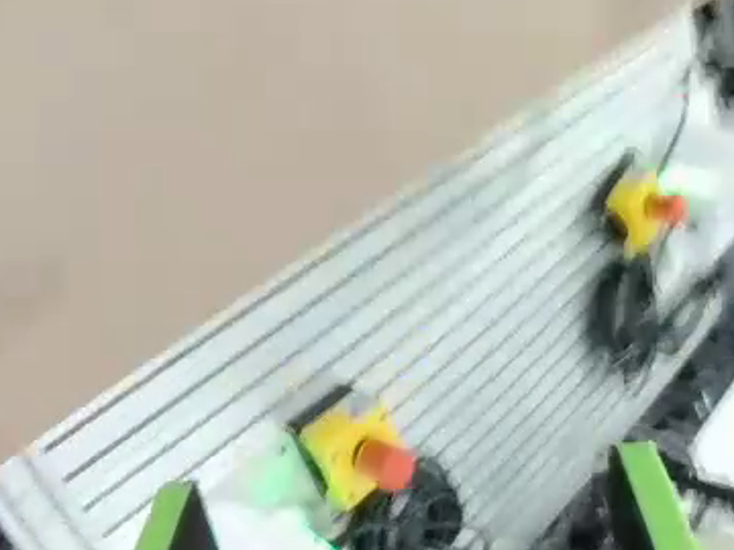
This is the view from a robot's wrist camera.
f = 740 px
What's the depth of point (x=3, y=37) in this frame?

12.3 in

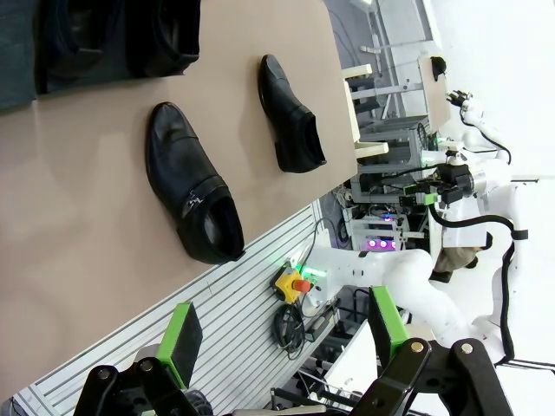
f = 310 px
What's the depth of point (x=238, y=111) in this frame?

23.9 in

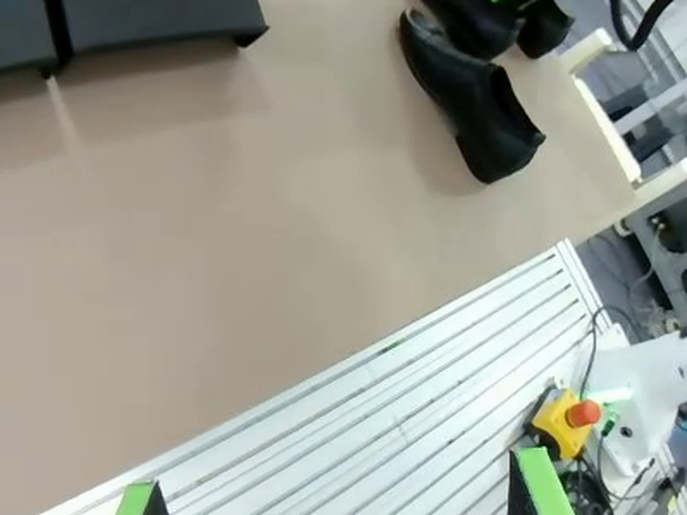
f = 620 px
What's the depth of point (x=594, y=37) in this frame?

53.9 in

